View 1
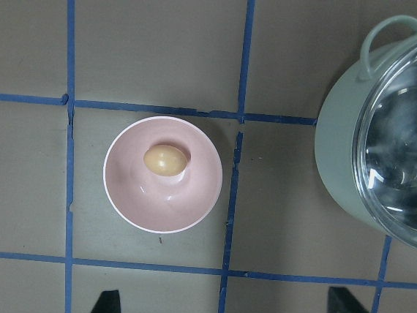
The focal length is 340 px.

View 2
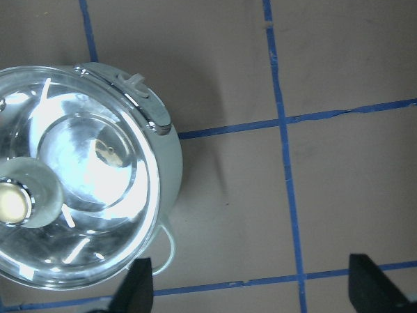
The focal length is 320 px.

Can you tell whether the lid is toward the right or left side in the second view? left
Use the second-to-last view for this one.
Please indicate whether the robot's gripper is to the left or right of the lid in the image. left
